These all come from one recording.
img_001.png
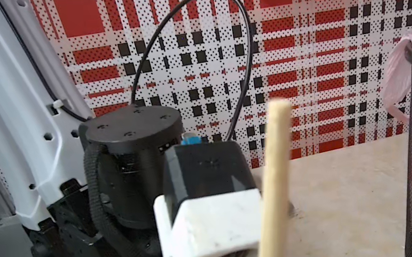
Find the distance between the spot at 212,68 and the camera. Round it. About 69 cm
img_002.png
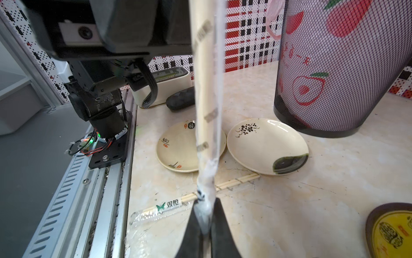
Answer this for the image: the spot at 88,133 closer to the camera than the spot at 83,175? Nope
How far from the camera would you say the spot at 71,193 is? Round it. About 27 cm
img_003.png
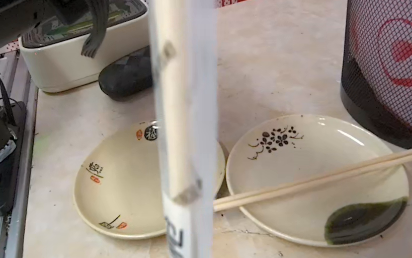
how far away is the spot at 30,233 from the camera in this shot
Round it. About 31 cm
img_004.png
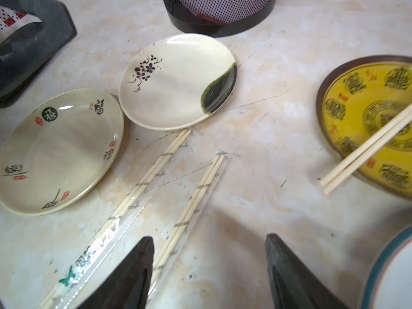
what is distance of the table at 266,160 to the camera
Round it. About 18 cm
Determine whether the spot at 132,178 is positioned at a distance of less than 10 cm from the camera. Nope
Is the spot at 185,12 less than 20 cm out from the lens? Nope
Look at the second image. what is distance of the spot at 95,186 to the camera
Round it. About 28 cm
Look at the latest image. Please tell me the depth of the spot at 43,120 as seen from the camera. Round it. About 23 cm
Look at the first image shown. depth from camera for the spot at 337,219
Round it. About 49 cm
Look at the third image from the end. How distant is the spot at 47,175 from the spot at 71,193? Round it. About 10 cm
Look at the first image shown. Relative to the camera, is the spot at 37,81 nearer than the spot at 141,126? Nope
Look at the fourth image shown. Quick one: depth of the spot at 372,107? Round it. About 18 cm
